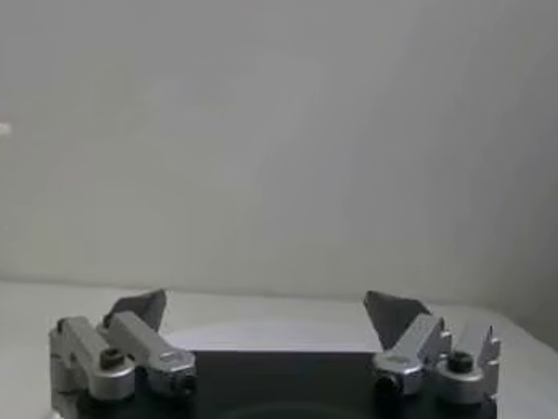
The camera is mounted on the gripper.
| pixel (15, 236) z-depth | 59 cm |
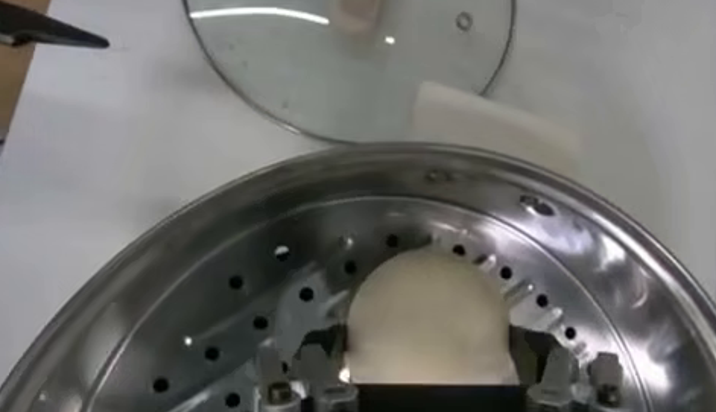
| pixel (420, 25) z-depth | 42 cm |
